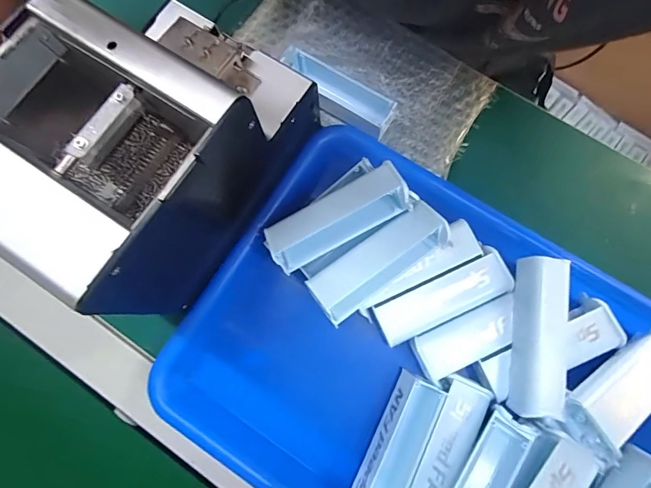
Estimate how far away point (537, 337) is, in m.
0.250
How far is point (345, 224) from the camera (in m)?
0.263
